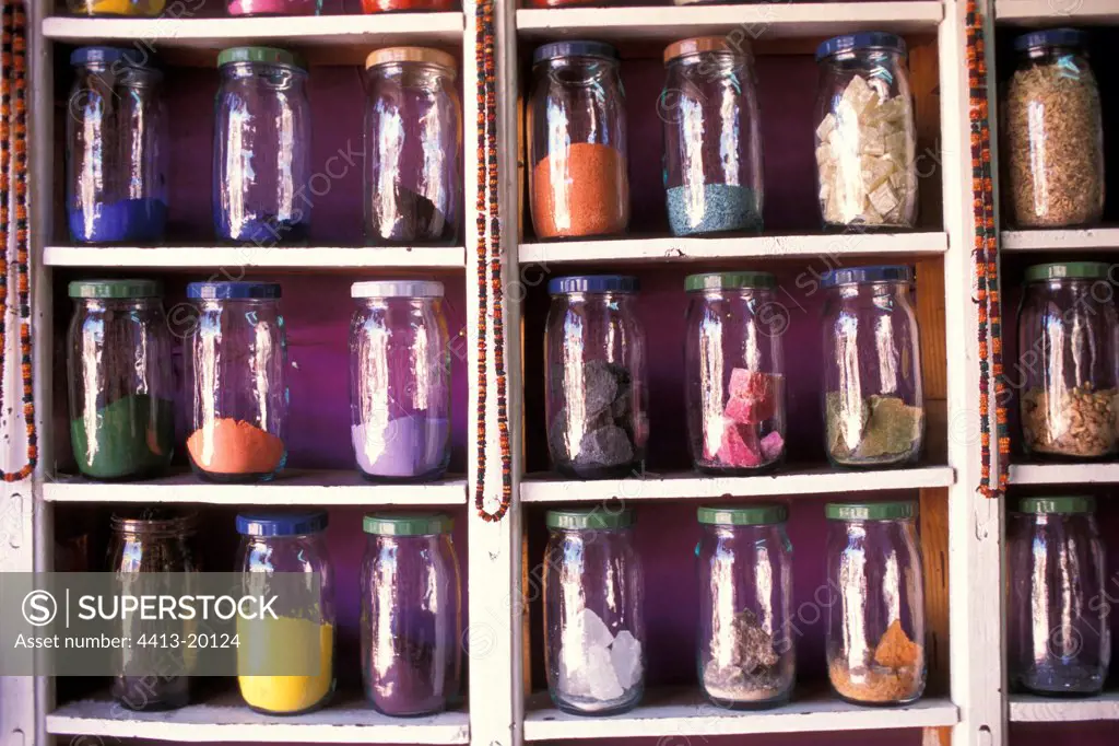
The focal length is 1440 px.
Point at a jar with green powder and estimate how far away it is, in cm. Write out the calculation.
Pixel: (119, 379)
Opposite edges: (114, 280), (124, 477)
Apparent span = √((124 - 114)² + (477 - 280)²) = 197 px
Real span ≈ 16.7 cm
Depth = focal length × real span / apparent span = 1440 × 16.7 / 197 = 122.1 cm
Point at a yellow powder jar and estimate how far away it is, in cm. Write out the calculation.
Pixel: (293, 656)
Opposite edges: (238, 640), (333, 688)
Apparent span = √((333 - 238)² + (688 - 640)²) = 106 px
Real span ≈ 8.9 cm
Depth = focal length × real span / apparent span = 1440 × 8.9 / 106 = 120.9 cm
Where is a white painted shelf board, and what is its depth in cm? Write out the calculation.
Pixel: (730, 723)
Opposite edges: (525, 723), (958, 712)
Apparent span = √((958 - 525)² + (723 - 712)²) = 433 px
Real span ≈ 35.5 cm
Depth = focal length × real span / apparent span = 1440 × 35.5 / 433 = 118.1 cm
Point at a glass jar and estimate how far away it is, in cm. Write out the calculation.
Pixel: (411, 614)
Opposite edges: (409, 513), (413, 714)
Apparent span = √((413 - 409)² + (714 - 513)²) = 201 px
Real span ≈ 16.9 cm
Depth = focal length × real span / apparent span = 1440 × 16.9 / 201 = 121.1 cm
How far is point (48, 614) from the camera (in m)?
1.197
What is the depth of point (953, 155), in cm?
118.9
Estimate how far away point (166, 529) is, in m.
1.227
